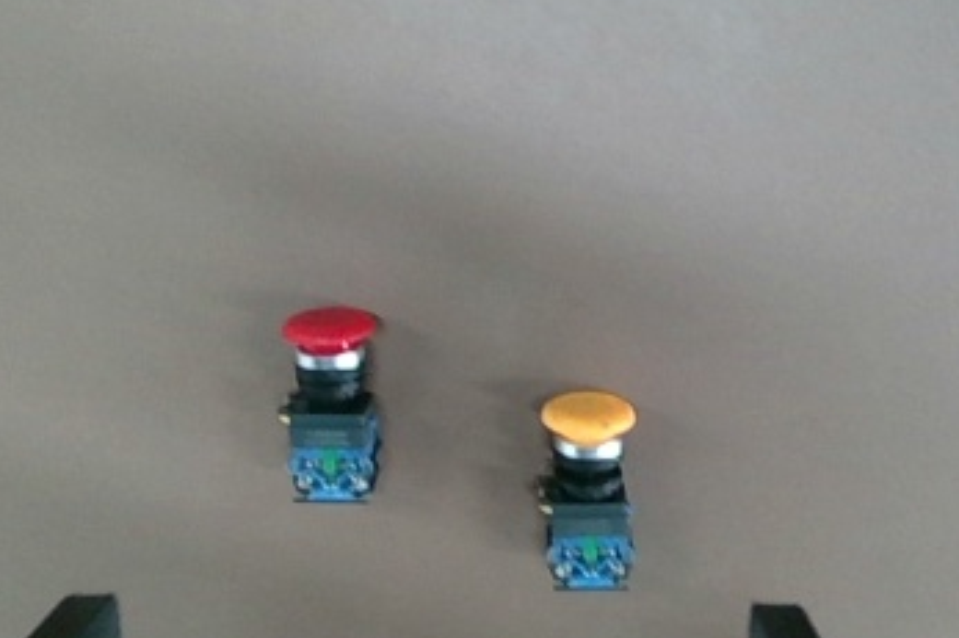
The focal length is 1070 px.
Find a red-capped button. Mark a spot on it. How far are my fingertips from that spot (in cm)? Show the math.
Where the fingertips would meet: at (445, 631), depth ≈ 16.4 cm
Red-capped button: at (327, 332), depth ≈ 43.7 cm
Ahead = object depth − fingertip depth = 43.7 − 16.4 = 27.3 cm
Right of the fingertips ≈ -6.6 cm
Down from the fingertips ≈ -2.3 cm
Straight-line distance = √(ahead² + right² + down²) = √(27.3² + (-6.6)² + (-2.3)²) = 28.2 cm
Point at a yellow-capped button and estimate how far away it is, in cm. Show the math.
Location: (592, 418)
Edges: (543, 419), (634, 419)
Size in the image = 634 − 543 = 91 px
Real size ≈ 3.8 cm
Depth = focal length × real size / size in the image = 1070 × 3.8 / 91 = 44.7 cm
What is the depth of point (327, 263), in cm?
46.1
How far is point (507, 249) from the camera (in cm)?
45.8
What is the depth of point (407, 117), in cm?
45.0
